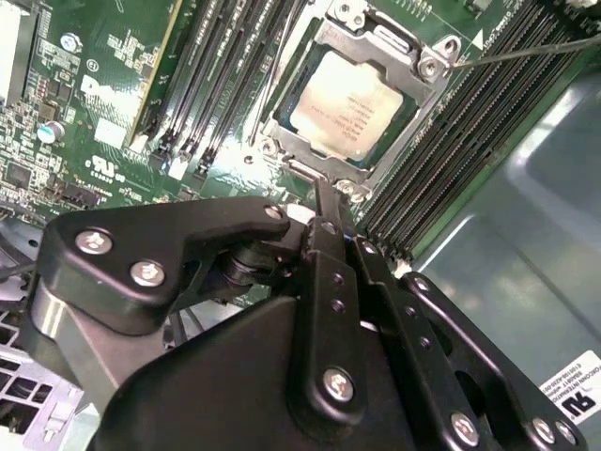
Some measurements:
required jaw opening for the cpu seen at <345, 103>:
44 millimetres
